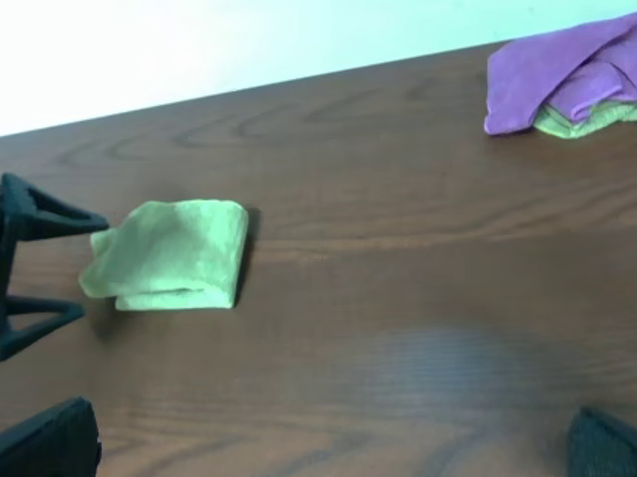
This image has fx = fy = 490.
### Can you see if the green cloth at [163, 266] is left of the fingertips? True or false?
True

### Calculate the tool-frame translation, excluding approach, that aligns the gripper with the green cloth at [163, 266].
Left by 16.3cm and down by 12.9cm

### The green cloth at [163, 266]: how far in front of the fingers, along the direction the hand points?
35.6cm

